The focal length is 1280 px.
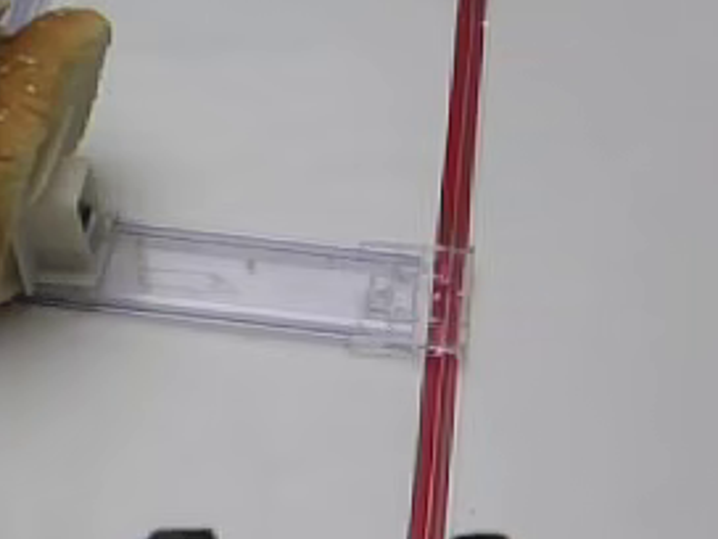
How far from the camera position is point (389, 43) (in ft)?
1.551

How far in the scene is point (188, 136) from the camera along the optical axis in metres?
0.442

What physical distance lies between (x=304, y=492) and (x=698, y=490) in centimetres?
11.3

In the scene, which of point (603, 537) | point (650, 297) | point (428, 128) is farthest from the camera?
point (428, 128)

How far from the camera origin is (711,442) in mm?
382

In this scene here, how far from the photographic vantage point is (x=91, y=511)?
0.360m

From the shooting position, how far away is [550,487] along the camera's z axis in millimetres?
371

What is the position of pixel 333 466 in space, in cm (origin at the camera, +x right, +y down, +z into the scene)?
(-0.7, 5.7, 37.1)

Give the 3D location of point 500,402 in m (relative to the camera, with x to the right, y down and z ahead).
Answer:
(0.042, 0.040, 0.387)

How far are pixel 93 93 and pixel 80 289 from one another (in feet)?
0.200

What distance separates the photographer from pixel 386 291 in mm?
408

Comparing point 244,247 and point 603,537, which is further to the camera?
point 244,247

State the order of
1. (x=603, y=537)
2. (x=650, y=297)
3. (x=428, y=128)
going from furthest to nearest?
(x=428, y=128) > (x=650, y=297) > (x=603, y=537)

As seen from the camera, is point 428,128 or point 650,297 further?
point 428,128

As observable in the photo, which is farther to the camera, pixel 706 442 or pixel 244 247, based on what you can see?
pixel 244 247

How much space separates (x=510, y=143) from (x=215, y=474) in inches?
6.28

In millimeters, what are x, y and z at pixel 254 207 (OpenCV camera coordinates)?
(-35, -21, 426)

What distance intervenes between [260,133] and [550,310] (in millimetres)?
118

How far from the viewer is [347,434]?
0.378m

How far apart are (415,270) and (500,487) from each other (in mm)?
79

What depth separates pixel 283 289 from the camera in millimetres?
407

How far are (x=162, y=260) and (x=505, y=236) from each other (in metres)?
0.112

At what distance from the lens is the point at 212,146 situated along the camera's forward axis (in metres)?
0.440
